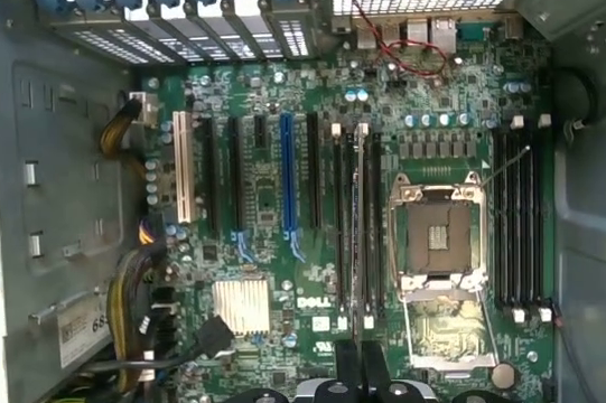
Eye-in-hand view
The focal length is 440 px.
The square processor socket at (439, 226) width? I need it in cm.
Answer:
4.9
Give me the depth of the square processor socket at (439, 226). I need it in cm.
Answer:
34.9
